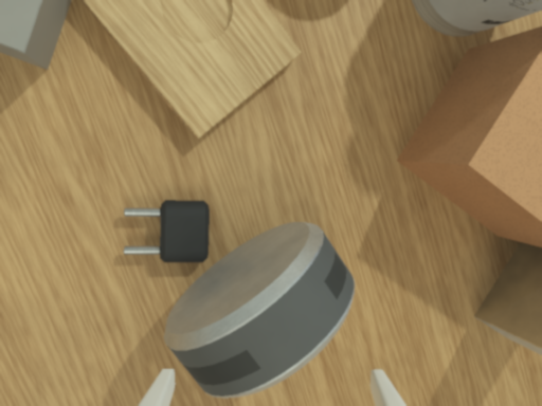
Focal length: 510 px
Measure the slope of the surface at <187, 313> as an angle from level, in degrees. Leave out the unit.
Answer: 90
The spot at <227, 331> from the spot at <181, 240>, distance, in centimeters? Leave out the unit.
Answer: 7
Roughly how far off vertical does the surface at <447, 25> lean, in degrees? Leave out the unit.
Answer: 0
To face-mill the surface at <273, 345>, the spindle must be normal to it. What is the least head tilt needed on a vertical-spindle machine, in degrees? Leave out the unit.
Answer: 7
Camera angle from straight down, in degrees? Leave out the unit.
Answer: 14
